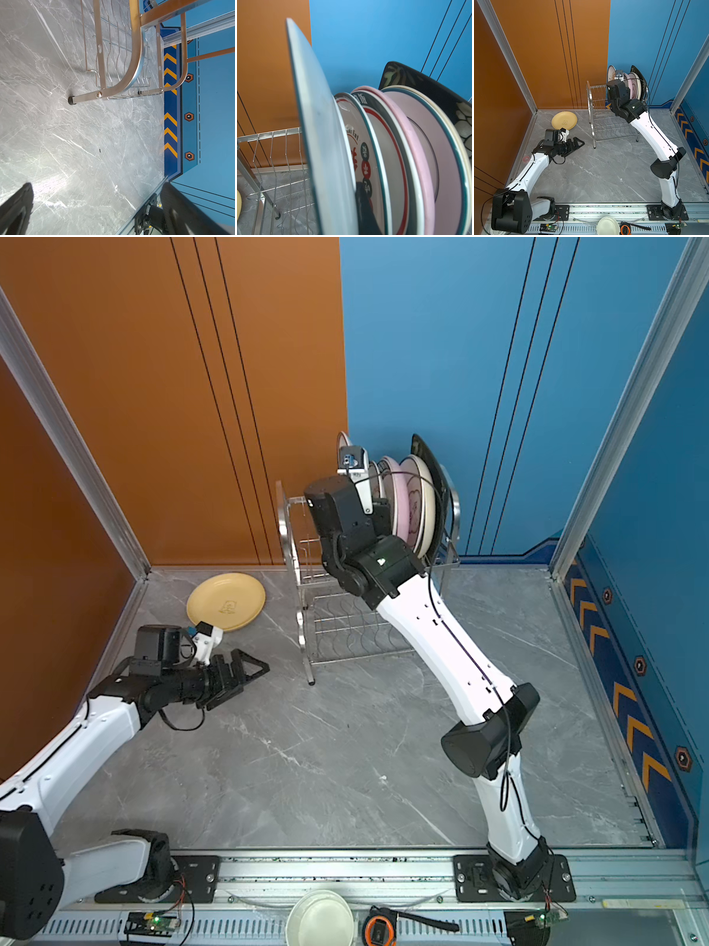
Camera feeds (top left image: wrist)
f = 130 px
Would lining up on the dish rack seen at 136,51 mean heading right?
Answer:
Yes.
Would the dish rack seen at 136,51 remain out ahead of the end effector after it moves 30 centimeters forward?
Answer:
No.
